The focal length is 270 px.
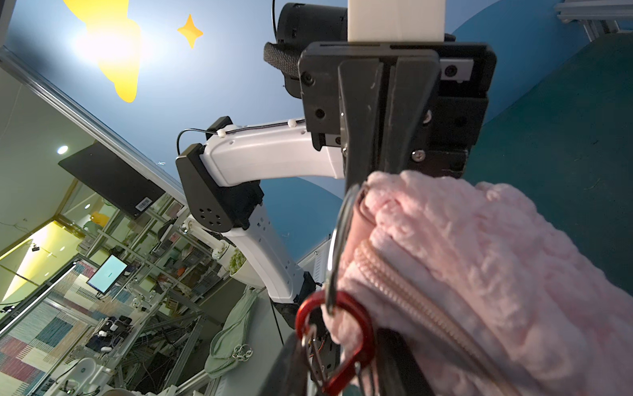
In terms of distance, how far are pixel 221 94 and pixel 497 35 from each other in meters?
0.657

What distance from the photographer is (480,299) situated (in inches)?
3.21

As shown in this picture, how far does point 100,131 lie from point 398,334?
0.970 metres

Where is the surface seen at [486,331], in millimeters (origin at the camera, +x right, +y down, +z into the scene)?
(53, 39, 81)

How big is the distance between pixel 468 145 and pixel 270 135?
0.217 metres

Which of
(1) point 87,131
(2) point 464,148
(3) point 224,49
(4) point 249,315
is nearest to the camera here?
(2) point 464,148

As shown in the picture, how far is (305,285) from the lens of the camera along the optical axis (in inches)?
22.43

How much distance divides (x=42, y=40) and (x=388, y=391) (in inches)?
40.83

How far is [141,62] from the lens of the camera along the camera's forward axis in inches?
27.70

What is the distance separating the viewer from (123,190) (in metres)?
0.850

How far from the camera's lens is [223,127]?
38.3cm

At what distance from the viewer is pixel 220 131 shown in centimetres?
35.3

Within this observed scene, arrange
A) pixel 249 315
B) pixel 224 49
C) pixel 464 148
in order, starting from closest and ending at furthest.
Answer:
1. pixel 464 148
2. pixel 224 49
3. pixel 249 315

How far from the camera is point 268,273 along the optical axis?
49.7cm

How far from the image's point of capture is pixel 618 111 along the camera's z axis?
0.396 meters

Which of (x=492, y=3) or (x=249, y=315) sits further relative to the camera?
(x=249, y=315)

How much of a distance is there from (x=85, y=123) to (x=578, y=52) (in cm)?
122.2

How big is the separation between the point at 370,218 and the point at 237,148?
26.6cm

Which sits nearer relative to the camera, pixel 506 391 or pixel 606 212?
pixel 506 391

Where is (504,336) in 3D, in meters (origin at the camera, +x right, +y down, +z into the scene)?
(0.057, 0.039, 0.078)

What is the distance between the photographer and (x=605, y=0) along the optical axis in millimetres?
445

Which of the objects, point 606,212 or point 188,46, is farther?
point 188,46

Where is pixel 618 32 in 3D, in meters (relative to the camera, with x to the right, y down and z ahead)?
(0.596, -0.302, 0.496)
